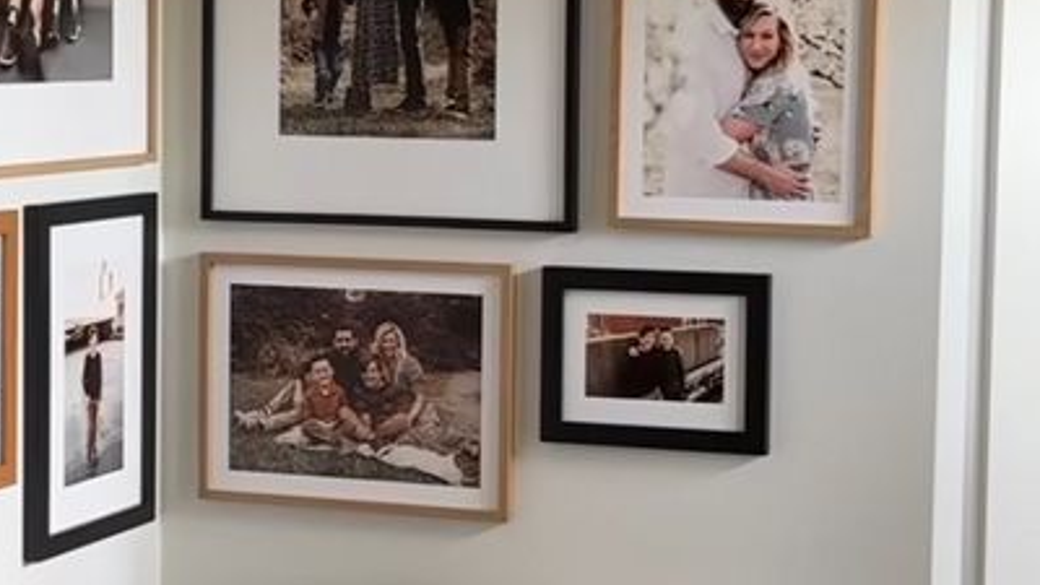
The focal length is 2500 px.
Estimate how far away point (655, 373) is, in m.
2.994
